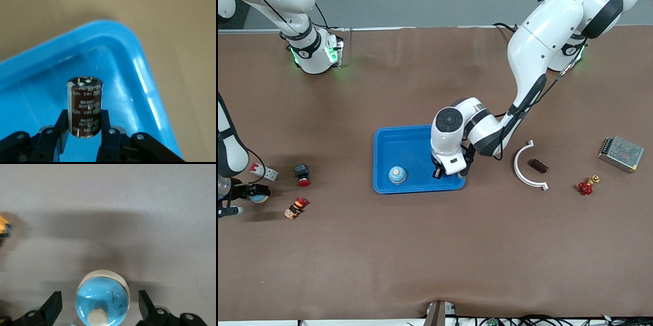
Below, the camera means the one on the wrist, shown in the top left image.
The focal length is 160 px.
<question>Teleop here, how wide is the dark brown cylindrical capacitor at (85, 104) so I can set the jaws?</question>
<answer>about 27 millimetres</answer>
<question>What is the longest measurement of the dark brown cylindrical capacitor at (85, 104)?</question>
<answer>about 52 millimetres</answer>
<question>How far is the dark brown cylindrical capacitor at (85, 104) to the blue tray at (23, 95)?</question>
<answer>about 86 millimetres</answer>
